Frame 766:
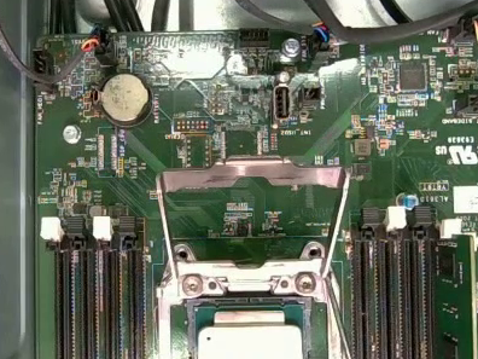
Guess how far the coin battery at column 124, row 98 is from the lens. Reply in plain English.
Estimated at 7.9 in.
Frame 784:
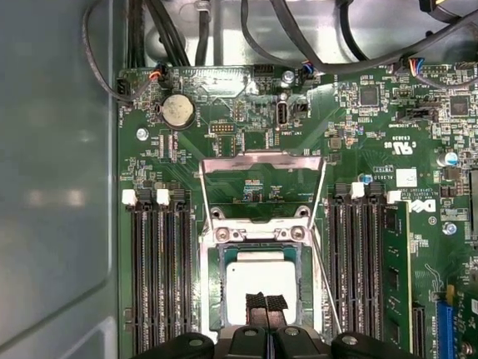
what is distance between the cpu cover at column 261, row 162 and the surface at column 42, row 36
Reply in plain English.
Approximately 5.1 in.
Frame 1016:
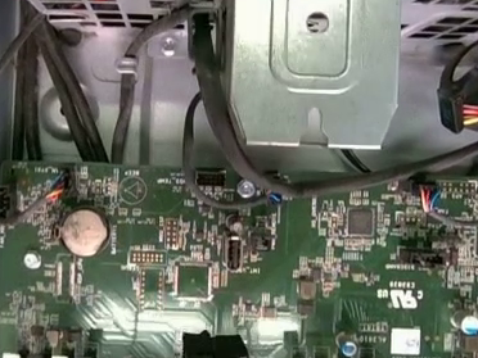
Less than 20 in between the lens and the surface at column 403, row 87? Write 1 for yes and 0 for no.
1
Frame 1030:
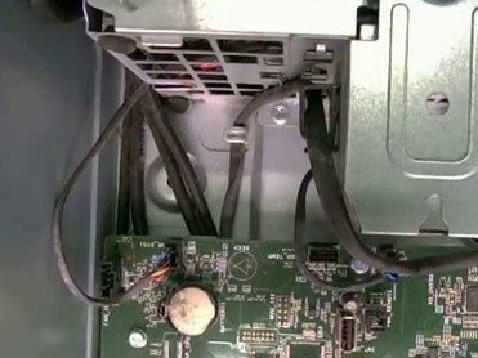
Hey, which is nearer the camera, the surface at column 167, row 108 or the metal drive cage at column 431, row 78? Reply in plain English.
That would be the metal drive cage at column 431, row 78.
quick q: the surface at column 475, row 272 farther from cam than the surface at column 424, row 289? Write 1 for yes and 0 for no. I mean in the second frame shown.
0
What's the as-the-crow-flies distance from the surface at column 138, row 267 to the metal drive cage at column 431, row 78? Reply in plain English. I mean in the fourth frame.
I get 5.7 in.
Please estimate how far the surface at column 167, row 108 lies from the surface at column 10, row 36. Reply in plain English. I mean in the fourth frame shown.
About 3.6 in.
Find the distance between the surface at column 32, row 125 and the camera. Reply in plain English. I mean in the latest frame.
Close to 6.7 in.
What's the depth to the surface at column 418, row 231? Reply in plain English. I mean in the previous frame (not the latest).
The camera is 9.5 in from the surface at column 418, row 231.
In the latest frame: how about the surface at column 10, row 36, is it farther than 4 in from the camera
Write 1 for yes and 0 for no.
1
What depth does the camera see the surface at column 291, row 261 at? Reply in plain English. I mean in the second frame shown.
It's 7.9 in away.
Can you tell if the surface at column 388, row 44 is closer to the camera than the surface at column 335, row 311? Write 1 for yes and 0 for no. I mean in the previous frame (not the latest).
1
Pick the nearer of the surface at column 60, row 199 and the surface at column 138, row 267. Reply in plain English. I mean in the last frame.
It's the surface at column 60, row 199.
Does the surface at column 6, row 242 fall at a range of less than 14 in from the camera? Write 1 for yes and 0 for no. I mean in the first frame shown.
1
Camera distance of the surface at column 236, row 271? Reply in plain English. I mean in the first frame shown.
It's 7.5 in away.
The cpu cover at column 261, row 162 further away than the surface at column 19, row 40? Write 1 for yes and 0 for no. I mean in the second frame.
1
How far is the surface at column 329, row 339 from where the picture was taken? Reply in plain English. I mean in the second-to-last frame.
Estimated at 9.4 in.
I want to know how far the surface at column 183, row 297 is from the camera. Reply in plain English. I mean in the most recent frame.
It's roughly 8.4 in from the lens.
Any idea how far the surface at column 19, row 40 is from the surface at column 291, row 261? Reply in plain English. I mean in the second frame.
Straight line: 6.8 in.
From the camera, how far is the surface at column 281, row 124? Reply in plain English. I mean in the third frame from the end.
The camera is 7.9 in from the surface at column 281, row 124.
